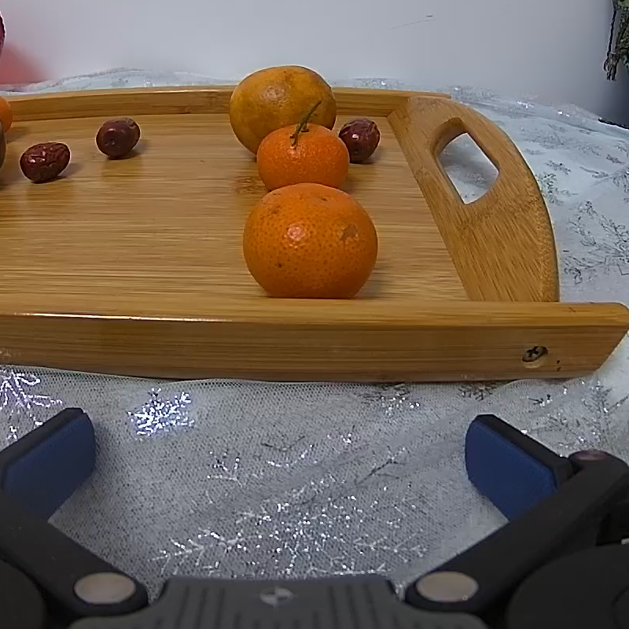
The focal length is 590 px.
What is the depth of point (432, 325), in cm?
15.3
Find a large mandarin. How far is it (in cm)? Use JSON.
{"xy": [310, 239], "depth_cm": 16.9}
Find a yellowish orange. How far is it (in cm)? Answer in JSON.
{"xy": [282, 104], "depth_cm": 26.6}
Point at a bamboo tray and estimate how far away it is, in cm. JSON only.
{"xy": [159, 329], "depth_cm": 15.6}
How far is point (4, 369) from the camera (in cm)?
16.5
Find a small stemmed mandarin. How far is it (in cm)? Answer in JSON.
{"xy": [302, 157], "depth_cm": 24.1}
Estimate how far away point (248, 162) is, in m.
0.297
